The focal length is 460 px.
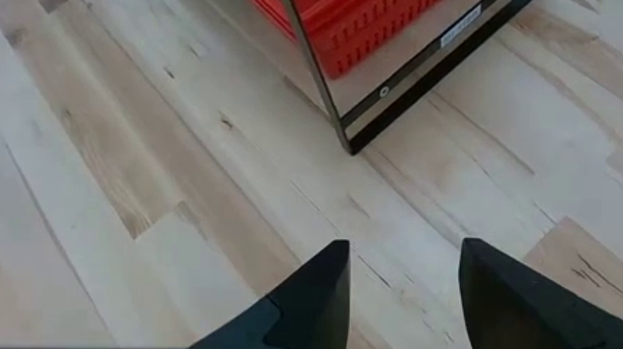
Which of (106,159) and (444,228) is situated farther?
(106,159)

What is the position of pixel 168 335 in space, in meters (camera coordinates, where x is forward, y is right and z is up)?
(0.302, -0.090, -0.103)

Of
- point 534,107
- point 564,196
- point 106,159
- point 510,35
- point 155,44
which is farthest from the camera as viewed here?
point 155,44

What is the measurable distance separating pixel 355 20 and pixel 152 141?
0.196 metres

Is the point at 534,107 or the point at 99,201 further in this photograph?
the point at 99,201

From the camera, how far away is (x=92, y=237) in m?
0.350

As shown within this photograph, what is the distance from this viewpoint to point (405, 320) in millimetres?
267

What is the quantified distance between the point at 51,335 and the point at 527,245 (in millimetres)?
315

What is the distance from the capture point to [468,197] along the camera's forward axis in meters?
0.288

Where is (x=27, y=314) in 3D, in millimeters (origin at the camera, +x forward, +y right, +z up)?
(336, -193, -96)

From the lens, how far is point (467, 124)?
0.310m

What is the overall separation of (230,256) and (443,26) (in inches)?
8.27

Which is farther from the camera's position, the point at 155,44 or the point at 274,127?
the point at 155,44

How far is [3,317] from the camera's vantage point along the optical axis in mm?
340

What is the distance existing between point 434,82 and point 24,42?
0.388 metres

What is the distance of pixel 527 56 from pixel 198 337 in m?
0.296

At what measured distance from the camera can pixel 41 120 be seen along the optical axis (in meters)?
0.415

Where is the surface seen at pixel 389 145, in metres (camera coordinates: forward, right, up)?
(0.318, 0.055, 0.020)

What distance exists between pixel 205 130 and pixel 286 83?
0.072 m

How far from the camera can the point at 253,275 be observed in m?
0.305

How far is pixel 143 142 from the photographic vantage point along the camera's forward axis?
376mm

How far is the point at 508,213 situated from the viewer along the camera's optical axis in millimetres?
277

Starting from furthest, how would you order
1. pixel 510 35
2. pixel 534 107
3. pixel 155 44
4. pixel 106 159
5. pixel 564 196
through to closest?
pixel 155 44
pixel 106 159
pixel 510 35
pixel 534 107
pixel 564 196
